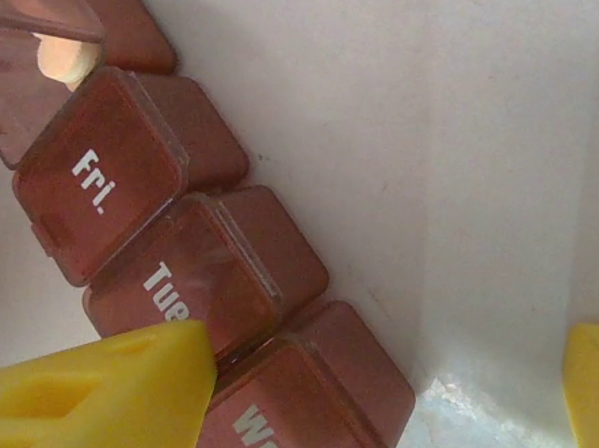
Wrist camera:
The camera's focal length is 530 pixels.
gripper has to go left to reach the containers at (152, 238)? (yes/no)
Yes.
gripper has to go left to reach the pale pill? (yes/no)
Yes.
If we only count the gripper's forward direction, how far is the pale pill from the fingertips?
About 2.2 cm.
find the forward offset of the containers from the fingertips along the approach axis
About 0.5 cm.
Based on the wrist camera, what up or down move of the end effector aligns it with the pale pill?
Up by 4.6 cm.
